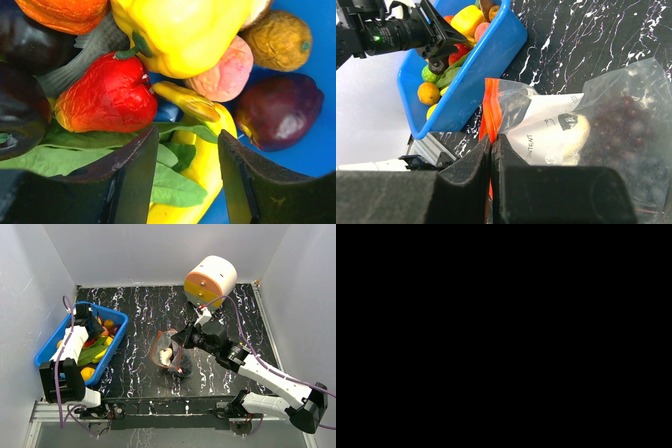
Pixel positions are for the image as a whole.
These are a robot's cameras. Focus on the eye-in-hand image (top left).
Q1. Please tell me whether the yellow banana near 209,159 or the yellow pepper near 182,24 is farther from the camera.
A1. The yellow banana lies farther out.

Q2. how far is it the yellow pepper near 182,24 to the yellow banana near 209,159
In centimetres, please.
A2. About 12.1 centimeters.

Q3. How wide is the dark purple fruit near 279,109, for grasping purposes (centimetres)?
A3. That'd be about 7.8 centimeters.

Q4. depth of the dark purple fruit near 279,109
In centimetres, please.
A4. 17.9 centimeters from the camera.

